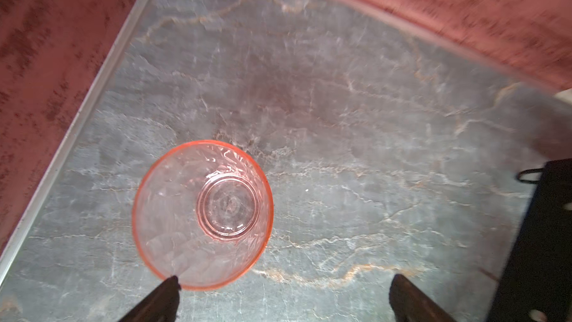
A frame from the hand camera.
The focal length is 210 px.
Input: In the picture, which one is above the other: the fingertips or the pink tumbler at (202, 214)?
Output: The pink tumbler at (202, 214)
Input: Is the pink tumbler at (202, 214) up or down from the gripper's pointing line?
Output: Down
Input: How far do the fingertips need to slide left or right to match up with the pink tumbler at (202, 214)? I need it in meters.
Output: Left 0.081m
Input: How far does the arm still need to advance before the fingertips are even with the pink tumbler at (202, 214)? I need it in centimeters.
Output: ~11.2cm
